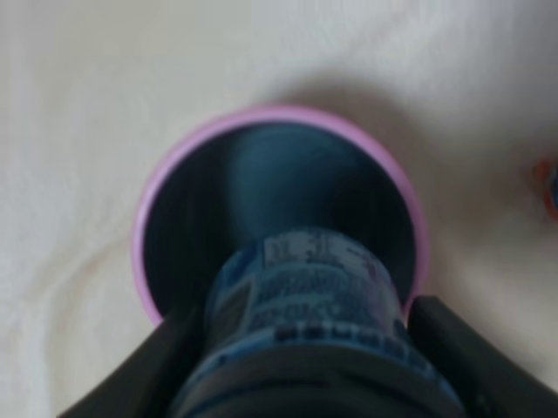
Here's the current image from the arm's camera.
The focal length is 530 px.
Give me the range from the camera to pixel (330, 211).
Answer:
About 0.200 m.
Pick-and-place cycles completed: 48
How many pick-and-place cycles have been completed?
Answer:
48 cycles
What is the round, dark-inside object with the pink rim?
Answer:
An open container, like a cup or bowl
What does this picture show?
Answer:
A gripper holds a rounded object with blue and white printing over a dark round container with a pink rim.
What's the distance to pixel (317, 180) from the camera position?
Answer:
About 0.199 m.
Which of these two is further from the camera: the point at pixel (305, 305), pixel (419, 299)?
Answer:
Pixel (419, 299).
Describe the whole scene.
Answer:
A pale, cream-coloured surface fills the background, with a pink-rimmed round container resting on it. In front of the container, dark gripper fingers hold a shiny object with blue and white printing. Part of a small orange and dark blue item shows at the right edge.
